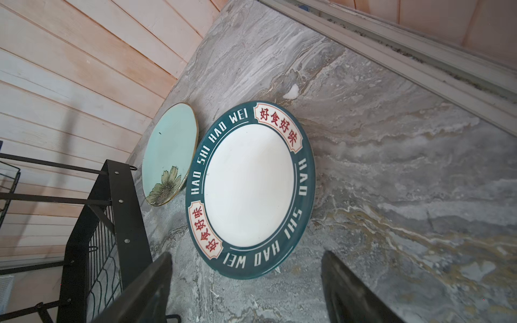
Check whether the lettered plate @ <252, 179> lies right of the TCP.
Yes
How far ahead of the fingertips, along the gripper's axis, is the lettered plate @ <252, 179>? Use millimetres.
Approx. 141 mm
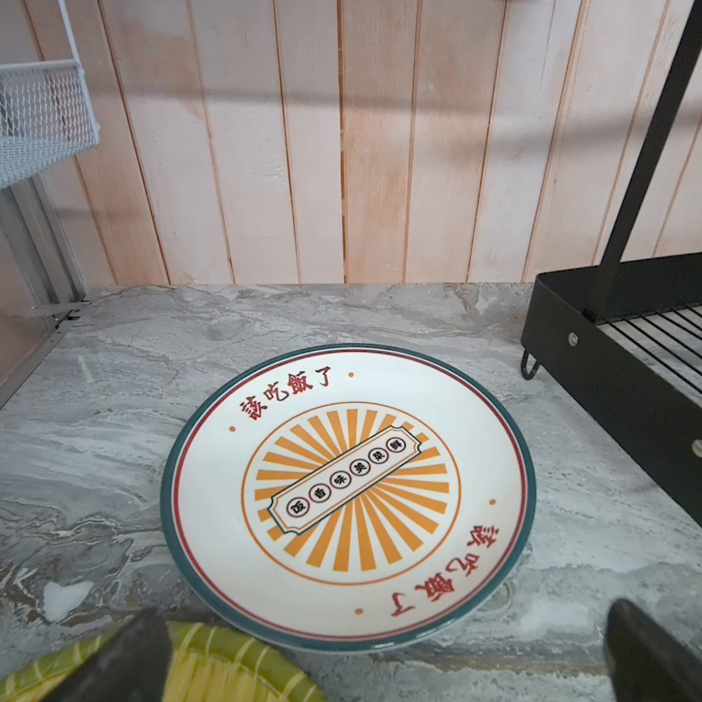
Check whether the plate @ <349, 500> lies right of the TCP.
No
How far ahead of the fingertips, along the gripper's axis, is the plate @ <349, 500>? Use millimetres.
Approx. 127 mm
